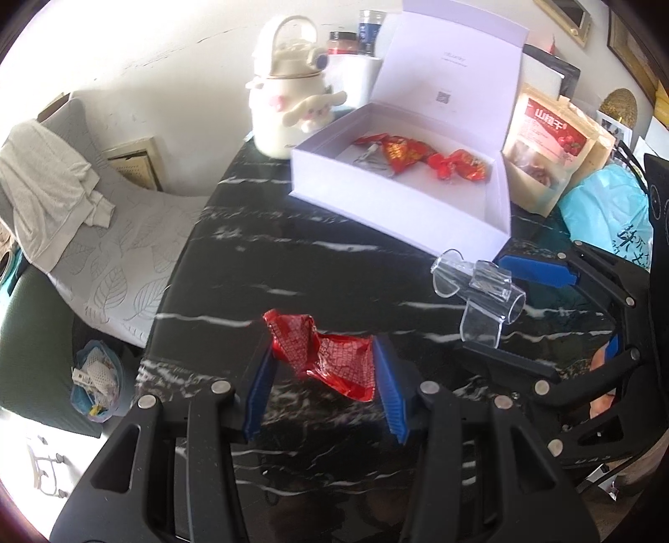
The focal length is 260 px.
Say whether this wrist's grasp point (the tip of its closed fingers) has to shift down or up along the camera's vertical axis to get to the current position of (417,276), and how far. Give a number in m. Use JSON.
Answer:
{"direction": "up", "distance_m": 0.027}

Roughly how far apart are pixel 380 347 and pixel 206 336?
140 millimetres

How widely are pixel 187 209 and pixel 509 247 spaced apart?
0.78 meters

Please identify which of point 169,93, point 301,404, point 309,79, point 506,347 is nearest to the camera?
point 301,404

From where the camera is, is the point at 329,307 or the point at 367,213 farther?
the point at 367,213

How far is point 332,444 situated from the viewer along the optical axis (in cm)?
13.9

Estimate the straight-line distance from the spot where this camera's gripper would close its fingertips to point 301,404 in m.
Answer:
0.07

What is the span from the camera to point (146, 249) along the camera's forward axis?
574 mm

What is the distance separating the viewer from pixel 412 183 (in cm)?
30.1

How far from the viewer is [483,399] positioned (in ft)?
0.51

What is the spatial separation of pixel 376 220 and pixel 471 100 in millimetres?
276

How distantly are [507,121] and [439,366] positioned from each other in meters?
0.37

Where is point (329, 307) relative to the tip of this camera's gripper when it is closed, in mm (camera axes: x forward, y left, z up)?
(70, -3, 4)

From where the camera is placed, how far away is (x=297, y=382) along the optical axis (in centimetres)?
16.5

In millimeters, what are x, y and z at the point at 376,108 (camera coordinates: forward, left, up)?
(354, -82, 259)

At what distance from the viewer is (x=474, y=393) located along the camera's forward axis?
0.16 meters

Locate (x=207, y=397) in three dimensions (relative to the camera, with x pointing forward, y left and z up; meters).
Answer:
(0.068, 0.038, -0.042)

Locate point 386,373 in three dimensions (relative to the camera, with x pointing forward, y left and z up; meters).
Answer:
(0.090, -0.023, -0.040)

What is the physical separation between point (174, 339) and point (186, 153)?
72.5 cm

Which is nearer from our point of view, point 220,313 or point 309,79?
point 220,313

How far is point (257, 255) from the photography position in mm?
228

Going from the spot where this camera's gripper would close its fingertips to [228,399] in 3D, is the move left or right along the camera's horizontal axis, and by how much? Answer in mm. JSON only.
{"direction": "left", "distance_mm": 31}

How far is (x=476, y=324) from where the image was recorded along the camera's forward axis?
11.8 centimetres

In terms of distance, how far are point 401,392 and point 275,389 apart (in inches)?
4.43

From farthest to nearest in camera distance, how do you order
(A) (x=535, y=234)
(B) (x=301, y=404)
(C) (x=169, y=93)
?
1. (C) (x=169, y=93)
2. (A) (x=535, y=234)
3. (B) (x=301, y=404)

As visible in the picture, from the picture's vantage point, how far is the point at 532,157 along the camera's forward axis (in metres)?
0.25

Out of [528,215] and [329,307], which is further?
[528,215]
